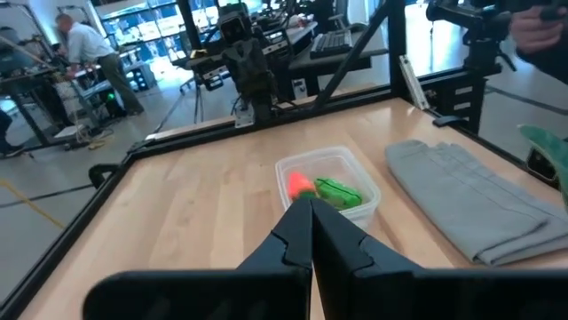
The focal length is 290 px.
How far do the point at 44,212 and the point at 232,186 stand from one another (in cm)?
270.1

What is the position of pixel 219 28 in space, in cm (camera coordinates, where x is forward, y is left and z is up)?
(53.7, 12.5, 25.1)

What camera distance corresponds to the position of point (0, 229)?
2295mm

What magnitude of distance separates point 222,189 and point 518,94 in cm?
284.9

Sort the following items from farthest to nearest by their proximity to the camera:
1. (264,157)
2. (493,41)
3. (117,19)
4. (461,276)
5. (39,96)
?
(117,19), (39,96), (493,41), (264,157), (461,276)

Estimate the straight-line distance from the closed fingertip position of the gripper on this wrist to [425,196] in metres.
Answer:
0.332

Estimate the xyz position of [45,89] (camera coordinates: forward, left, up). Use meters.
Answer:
(3.821, 3.237, 0.981)

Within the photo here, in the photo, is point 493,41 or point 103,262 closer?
point 103,262

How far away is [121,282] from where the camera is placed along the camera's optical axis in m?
0.036

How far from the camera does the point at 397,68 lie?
0.713 metres

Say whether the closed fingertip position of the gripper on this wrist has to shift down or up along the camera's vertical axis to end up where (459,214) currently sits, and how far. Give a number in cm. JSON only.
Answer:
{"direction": "down", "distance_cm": 4.4}

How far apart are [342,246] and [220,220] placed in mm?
417

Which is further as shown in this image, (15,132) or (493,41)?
(15,132)

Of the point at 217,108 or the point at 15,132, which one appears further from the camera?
the point at 15,132

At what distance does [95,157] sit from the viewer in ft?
10.643

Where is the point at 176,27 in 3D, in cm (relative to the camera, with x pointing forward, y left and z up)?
(442.9, 171.0, 209.8)

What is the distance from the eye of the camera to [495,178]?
0.384m

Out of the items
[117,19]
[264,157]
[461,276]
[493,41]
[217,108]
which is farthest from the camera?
[117,19]

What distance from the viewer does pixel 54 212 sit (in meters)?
2.365

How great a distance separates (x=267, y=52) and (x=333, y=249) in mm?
532

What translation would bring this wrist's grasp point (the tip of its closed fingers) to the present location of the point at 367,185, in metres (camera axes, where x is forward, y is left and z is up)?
(0.269, -0.097, -0.011)

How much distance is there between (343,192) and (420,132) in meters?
0.265

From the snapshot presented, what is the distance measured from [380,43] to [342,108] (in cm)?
36.4

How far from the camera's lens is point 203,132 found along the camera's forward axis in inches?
30.48

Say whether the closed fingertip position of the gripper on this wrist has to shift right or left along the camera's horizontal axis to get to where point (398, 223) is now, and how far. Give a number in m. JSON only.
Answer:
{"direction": "right", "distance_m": 0.136}

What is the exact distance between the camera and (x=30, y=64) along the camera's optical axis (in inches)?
138.12

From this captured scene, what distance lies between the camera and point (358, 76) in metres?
0.935
